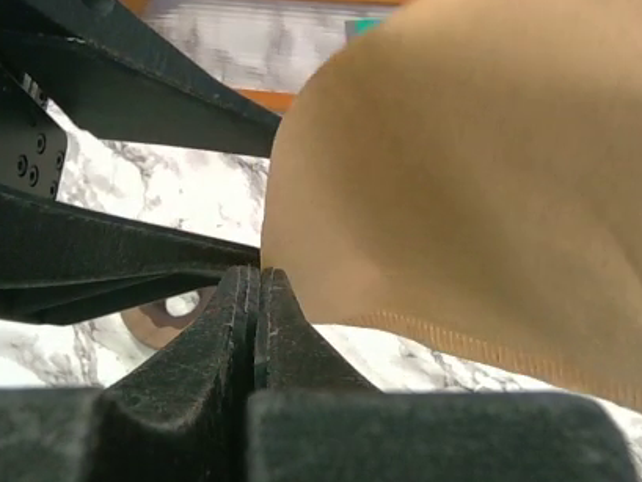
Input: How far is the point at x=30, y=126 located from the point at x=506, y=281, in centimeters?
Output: 13.1 centimeters
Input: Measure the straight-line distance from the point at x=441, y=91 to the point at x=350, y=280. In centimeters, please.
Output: 5.3 centimeters
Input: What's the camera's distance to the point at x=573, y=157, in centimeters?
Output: 12.5 centimeters
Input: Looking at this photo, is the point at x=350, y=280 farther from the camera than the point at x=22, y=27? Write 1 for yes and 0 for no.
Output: 1
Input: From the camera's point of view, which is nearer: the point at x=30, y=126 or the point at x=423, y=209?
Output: the point at x=423, y=209
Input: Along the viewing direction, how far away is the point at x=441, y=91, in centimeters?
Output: 12.2 centimeters
